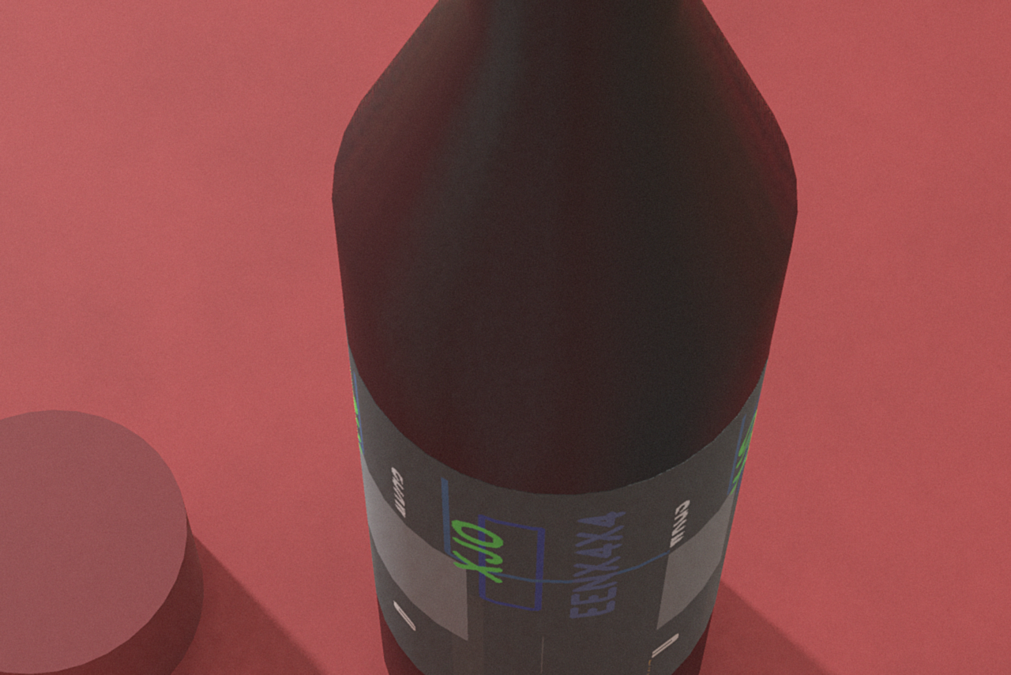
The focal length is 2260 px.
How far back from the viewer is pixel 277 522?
1.781ft

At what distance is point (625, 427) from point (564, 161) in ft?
0.183

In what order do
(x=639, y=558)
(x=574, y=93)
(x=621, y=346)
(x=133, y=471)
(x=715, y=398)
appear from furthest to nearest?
(x=133, y=471)
(x=639, y=558)
(x=715, y=398)
(x=621, y=346)
(x=574, y=93)

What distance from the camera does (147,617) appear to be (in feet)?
1.621

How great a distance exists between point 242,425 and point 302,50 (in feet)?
0.376

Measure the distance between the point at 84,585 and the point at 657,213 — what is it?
0.702 ft

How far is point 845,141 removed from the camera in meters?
0.599

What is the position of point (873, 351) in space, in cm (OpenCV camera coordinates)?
(9.2, 0.3, 56.7)

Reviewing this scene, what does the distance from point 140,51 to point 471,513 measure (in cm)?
26.0

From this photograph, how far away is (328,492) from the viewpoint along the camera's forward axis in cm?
54.7

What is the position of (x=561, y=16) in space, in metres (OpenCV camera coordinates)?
(0.007, -0.043, 0.304)

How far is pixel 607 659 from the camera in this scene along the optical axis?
0.451 metres

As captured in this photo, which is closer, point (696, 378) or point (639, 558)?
point (696, 378)

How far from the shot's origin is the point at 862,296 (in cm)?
57.5

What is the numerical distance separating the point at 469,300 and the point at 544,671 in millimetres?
131

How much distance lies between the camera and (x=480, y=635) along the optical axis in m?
0.442

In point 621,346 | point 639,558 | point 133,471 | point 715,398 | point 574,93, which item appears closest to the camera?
point 574,93

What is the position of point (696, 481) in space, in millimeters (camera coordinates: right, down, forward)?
(33, 25, 396)

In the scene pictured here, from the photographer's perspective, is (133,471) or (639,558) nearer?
(639,558)

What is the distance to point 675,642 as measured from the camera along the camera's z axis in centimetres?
46.5

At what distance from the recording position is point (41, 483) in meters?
0.510

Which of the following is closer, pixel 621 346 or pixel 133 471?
pixel 621 346

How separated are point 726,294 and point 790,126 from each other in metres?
0.259
